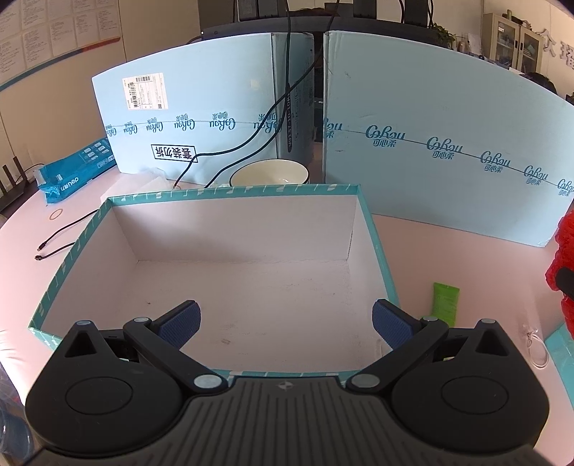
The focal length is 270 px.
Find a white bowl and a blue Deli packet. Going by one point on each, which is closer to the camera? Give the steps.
White bowl: at (273, 170), depth ≈ 38.6 cm
Blue Deli packet: at (60, 178), depth ≈ 50.4 cm
Comparison: 38.6 < 50.4
Closer: white bowl
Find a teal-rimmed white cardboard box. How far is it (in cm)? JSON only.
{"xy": [286, 272], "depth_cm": 32.5}
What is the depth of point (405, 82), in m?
0.257
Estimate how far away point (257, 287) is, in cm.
31.1
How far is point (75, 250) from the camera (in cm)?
21.6
